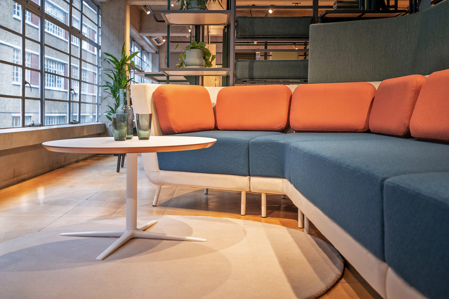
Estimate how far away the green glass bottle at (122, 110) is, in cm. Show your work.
Edge pixels: (120, 88), (131, 138)
Physical size ≈ 24.3 cm
Size in pixels = √((131 − 120)² + (138 − 88)²) = 51 px
Focal length ≈ 320 px
Depth = focal length × physical size / size in pixels = 320 × 24.3 / 51 = 152.5 cm
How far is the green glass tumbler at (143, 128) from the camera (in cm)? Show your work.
Edge pixels: (144, 113), (145, 139)
Physical size ≈ 12.4 cm
Size in pixels = √((145 − 144)² + (139 − 113)²) = 26 px
Depth = focal length × physical size / size in pixels = 320 × 12.4 / 26 = 152.6 cm
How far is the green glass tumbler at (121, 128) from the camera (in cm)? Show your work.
Edge pixels: (119, 113), (119, 140)
Physical size ≈ 12.2 cm
Size in pixels = 140 − 113 = 27 px
Depth = focal length × physical size / size in pixels = 320 × 12.2 / 27 = 144.6 cm
